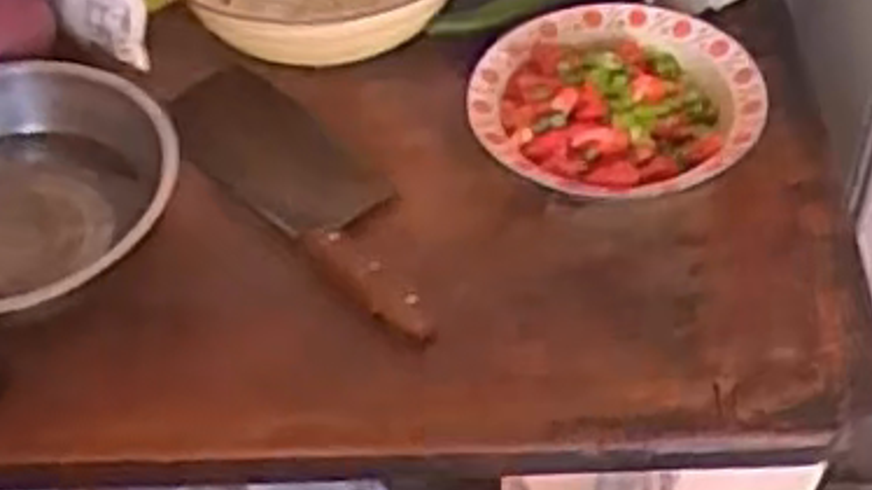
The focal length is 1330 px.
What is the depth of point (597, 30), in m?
0.97
